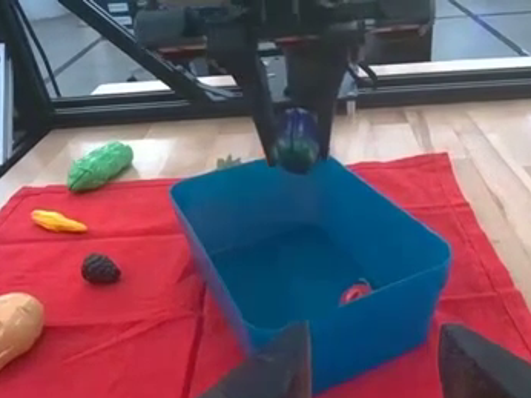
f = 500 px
To be in line with the blue container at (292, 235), the fingertips should slide 4 cm left.
In the pointing direction, the distance still to close between the jaws and the blue container is 32 cm.
